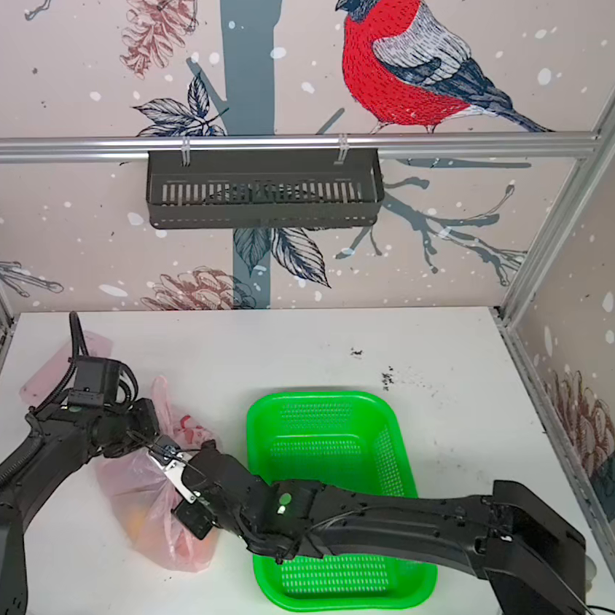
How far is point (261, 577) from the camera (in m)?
0.767
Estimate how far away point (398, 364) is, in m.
1.155
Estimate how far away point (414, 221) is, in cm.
112.1
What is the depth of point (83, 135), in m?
0.983
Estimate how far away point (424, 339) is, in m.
1.217
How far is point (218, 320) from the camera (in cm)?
126.6
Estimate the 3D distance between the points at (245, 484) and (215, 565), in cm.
32.2
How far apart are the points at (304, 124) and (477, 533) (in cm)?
77.8
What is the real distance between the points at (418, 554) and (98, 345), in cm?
86.9
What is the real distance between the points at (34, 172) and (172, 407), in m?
0.536
